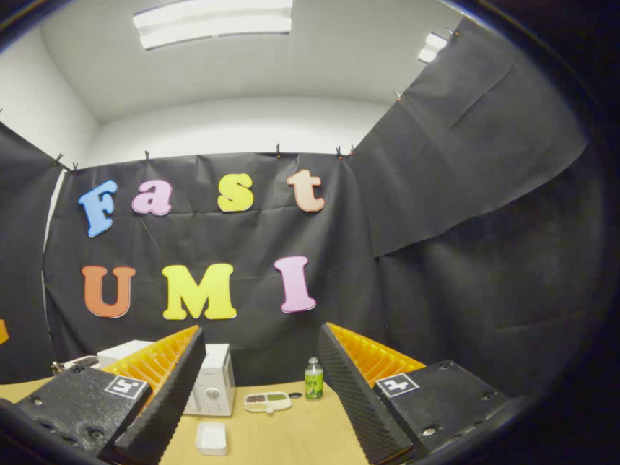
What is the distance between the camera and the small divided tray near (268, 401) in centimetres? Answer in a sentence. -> I'd estimate 61.0cm.
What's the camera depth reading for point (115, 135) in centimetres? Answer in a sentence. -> I'd estimate 148.4cm.
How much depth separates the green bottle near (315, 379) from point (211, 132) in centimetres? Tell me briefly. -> Approximately 108.6cm.
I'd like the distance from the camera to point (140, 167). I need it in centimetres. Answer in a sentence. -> It's about 101.4cm away.
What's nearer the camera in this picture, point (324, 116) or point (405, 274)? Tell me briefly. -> Point (405, 274).
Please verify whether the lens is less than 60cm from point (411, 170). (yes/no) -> No
